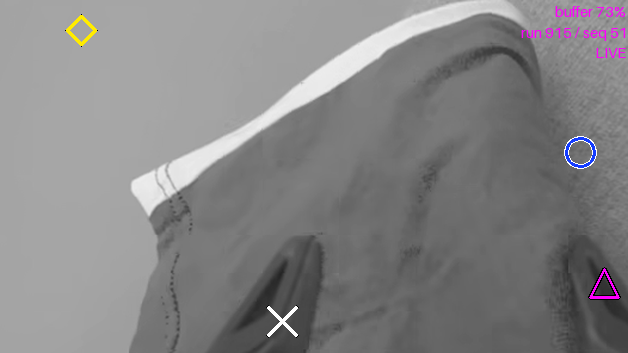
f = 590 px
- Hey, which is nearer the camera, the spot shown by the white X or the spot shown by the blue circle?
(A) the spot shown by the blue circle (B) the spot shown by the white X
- B
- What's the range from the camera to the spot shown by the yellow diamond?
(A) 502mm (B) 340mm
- A
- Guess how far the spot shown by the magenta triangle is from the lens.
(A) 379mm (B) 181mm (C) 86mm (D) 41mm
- C
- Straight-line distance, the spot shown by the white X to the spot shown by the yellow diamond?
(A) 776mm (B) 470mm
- B
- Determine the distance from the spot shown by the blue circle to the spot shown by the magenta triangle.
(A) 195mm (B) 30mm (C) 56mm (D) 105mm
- C
